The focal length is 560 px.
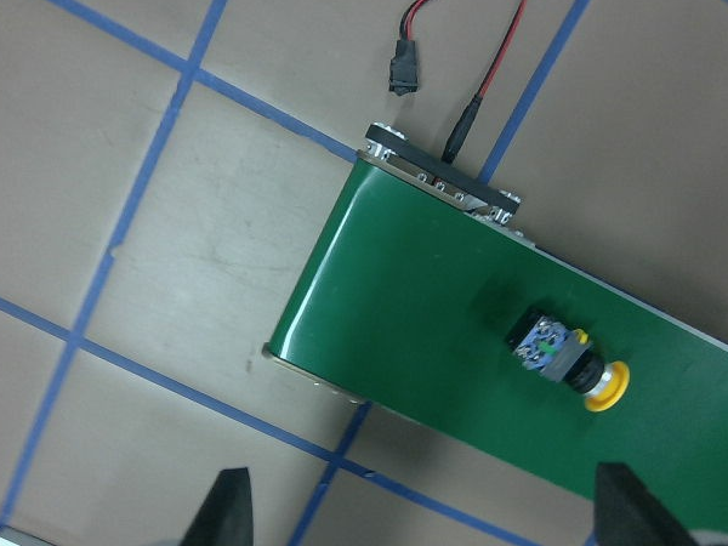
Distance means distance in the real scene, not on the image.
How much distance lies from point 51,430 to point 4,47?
312mm

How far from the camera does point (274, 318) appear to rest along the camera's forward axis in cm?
46.8

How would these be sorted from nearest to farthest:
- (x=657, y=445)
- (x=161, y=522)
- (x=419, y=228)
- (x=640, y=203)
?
(x=419, y=228)
(x=657, y=445)
(x=640, y=203)
(x=161, y=522)

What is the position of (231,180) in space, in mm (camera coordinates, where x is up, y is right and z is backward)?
(74, -105, -449)

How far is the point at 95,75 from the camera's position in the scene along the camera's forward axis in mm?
435

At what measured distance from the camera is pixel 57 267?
1.517 feet

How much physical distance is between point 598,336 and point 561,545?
0.228 meters

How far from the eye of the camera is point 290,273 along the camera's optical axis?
1.513ft

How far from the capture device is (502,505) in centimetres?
49.6

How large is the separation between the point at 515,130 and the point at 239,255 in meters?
0.241

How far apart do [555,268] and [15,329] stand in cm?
43.4

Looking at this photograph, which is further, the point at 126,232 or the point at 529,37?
the point at 126,232

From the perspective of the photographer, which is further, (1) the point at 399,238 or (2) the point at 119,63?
(2) the point at 119,63

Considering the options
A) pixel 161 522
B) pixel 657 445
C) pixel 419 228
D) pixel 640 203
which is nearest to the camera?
pixel 419 228

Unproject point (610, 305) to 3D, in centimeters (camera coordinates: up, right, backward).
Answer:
(-2.3, 17.4, -39.3)

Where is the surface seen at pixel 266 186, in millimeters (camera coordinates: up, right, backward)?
(69, -78, -449)

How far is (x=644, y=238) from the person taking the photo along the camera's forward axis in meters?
0.454

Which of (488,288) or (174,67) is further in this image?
(174,67)

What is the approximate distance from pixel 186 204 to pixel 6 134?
0.484 ft

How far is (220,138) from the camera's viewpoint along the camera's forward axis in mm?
443

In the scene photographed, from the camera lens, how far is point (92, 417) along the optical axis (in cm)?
48.6

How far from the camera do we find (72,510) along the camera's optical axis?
1.648 feet

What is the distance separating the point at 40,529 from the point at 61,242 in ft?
0.865
